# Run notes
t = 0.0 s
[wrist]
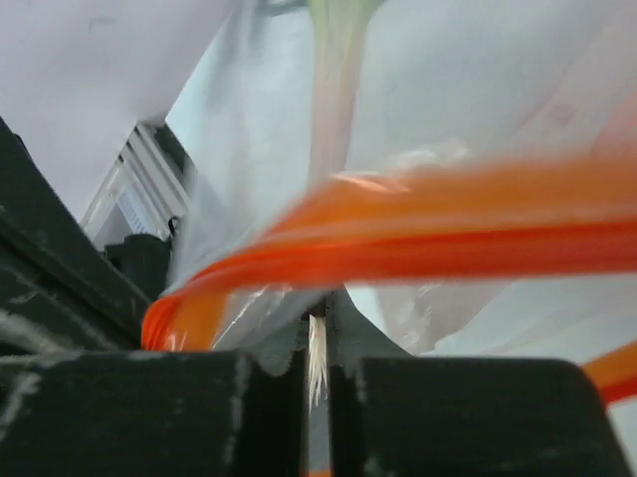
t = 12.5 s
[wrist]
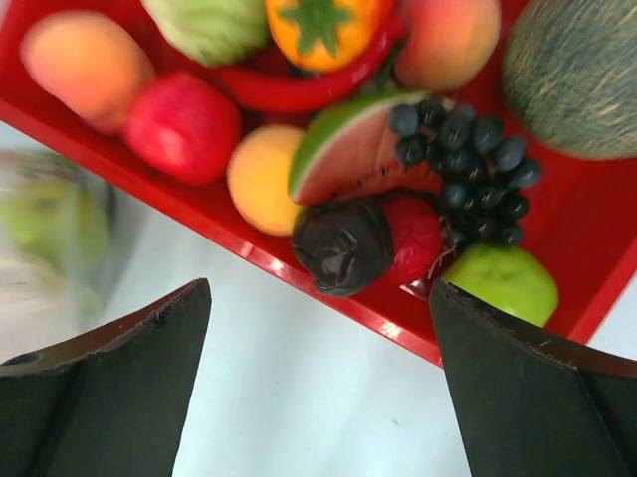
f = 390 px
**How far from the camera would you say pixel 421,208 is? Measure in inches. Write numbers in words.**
ten inches

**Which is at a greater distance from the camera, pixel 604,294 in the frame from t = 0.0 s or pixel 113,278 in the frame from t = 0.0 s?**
pixel 604,294 in the frame from t = 0.0 s

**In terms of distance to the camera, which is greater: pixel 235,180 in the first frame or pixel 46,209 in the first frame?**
pixel 235,180 in the first frame

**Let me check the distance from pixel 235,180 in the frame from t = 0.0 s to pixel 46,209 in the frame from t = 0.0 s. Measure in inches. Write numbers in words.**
eighteen inches

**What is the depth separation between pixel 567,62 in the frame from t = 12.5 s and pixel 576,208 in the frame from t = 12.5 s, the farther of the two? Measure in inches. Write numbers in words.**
four inches

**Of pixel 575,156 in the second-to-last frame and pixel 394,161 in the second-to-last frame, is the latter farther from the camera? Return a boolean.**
true

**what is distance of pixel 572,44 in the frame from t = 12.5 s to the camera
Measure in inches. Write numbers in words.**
eight inches

